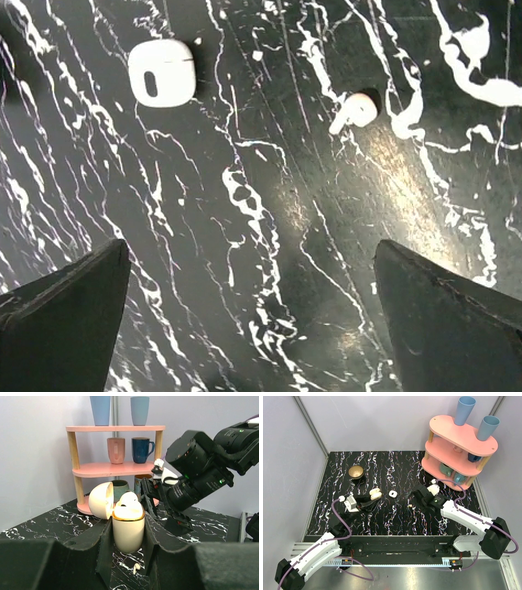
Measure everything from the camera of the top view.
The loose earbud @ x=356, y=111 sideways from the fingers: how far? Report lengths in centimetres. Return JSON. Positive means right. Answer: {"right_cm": 5.8}
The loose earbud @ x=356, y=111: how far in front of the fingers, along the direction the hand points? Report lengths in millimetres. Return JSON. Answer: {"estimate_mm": 105}
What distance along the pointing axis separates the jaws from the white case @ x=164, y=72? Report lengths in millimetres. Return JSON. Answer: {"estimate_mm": 169}
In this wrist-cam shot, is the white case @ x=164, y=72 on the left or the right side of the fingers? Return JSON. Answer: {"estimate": "left"}
